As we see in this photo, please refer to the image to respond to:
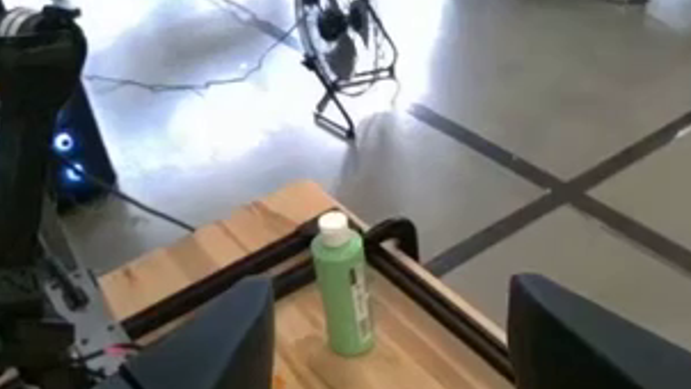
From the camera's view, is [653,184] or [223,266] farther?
[653,184]

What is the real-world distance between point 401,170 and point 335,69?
1.694 feet

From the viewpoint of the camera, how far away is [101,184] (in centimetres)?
263.7

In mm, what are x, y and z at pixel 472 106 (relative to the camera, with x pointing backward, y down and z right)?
(-2843, -336, 482)

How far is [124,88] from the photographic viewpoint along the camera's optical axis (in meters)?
3.364

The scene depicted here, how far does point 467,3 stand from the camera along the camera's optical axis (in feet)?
11.933

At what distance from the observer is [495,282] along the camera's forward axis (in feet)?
6.750

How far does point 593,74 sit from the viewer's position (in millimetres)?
2919

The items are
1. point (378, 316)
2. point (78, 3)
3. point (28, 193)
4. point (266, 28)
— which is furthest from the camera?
point (78, 3)

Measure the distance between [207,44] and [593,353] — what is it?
369.6cm

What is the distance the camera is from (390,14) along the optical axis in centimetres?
366.7

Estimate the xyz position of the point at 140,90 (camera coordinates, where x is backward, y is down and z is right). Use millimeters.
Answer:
(-3321, -466, -917)

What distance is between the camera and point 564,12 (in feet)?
11.214

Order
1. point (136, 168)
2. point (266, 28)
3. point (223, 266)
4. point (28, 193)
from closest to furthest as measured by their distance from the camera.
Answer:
1. point (28, 193)
2. point (223, 266)
3. point (136, 168)
4. point (266, 28)

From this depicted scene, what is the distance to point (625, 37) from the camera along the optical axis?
123.24 inches

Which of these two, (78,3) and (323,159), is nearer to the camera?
(323,159)

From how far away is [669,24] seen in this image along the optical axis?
319.5 cm

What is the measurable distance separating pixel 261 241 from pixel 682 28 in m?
2.783

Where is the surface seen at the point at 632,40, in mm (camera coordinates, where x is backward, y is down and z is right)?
(-3106, -645, 1197)

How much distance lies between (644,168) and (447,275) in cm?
79.7

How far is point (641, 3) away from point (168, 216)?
91.47 inches

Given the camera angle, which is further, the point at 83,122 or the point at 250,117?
the point at 250,117

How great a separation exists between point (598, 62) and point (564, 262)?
1224mm
